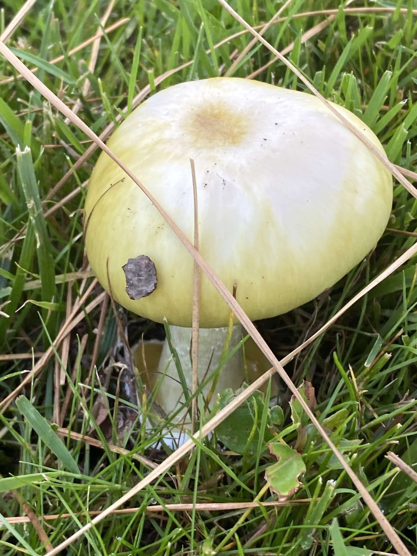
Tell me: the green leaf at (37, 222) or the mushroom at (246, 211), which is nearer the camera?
The mushroom
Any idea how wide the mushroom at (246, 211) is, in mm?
77 millimeters
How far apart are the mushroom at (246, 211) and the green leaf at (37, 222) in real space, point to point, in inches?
3.1 inches
